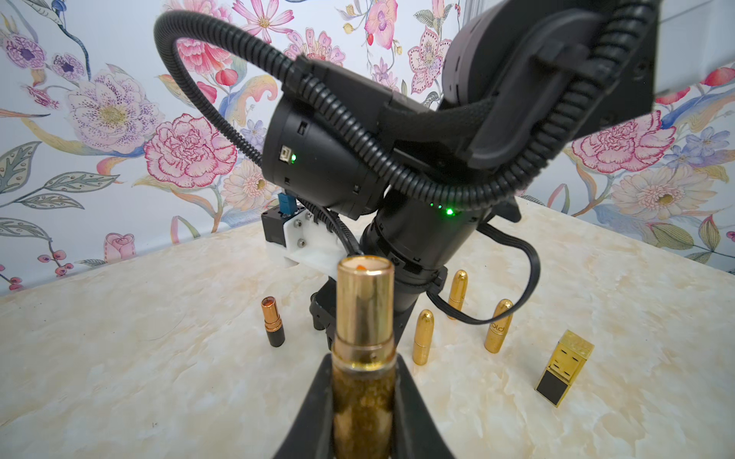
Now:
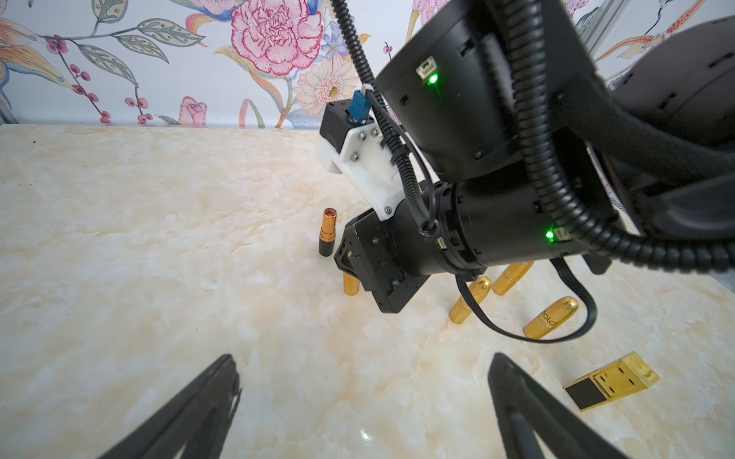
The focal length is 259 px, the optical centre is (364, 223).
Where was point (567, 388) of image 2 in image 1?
[538, 388]
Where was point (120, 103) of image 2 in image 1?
[33, 263]
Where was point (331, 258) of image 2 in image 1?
[286, 345]
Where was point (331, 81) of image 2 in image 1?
[256, 176]
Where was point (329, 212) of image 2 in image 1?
[267, 301]
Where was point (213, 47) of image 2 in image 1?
[130, 181]
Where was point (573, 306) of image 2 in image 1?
[509, 307]
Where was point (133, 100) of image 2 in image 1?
[47, 255]
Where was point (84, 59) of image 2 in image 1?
out of view
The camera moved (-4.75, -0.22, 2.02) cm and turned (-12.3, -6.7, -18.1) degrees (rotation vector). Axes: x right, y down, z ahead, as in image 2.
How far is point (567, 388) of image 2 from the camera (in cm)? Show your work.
Same point in image 1: (538, 388)
Lens distortion: small, but non-square pixels can throw off triangulation
Depth ≈ 27.4 cm
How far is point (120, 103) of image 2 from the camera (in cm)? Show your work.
Same point in image 1: (33, 263)
Lens distortion: small, but non-square pixels can throw off triangulation
Depth ≈ 46.4 cm
